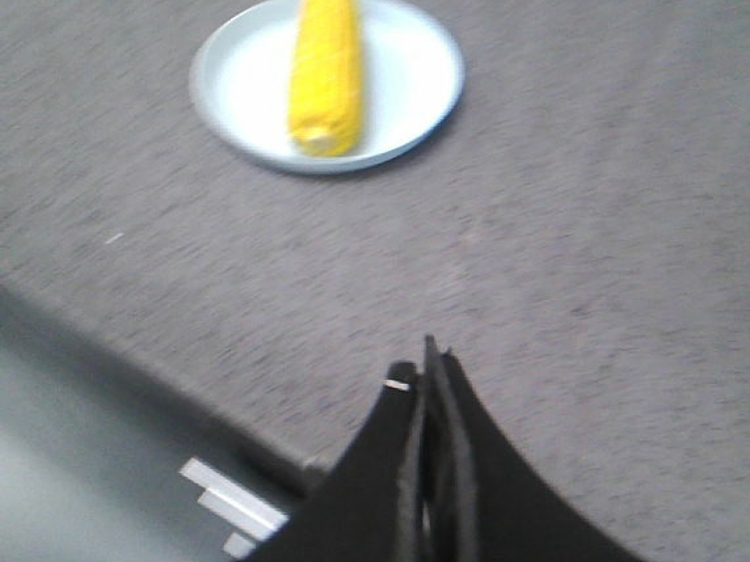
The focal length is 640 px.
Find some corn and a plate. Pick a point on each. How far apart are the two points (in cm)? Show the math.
Corn: pixel (324, 91), depth ≈ 40.3 cm
Plate: pixel (412, 56), depth ≈ 49.8 cm
Difference in the image plane ≈ 7.2 cm
Depth difference = 49.8 − 40.3 = 9.5 cm
Straight-line distance = √(difference in the image plane² + depth difference²) = √(7.2² + 9.5²) = 11.9 cm
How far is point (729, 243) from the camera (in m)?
0.412
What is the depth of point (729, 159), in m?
0.460
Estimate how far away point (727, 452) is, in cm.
32.8
